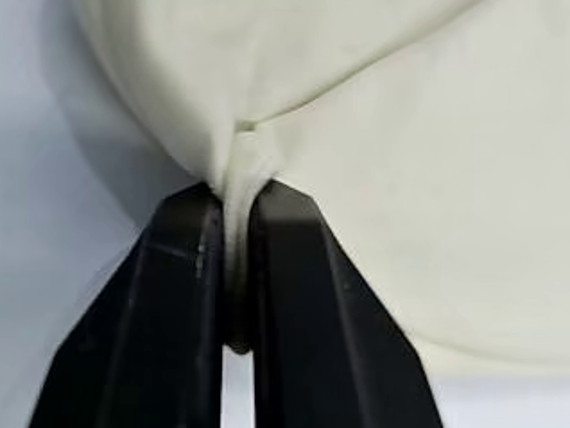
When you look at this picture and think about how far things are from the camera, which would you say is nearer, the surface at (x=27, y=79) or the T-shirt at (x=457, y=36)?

That's the surface at (x=27, y=79).

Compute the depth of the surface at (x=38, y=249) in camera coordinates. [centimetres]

It's about 9.2 cm away.

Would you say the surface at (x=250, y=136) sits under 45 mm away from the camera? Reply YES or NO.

NO

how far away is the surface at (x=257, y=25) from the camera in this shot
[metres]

I'd estimate 0.099 m.

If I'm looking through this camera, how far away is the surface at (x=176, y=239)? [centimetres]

Roughly 7.2 cm from the viewpoint.

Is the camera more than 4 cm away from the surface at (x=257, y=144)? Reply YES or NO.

YES

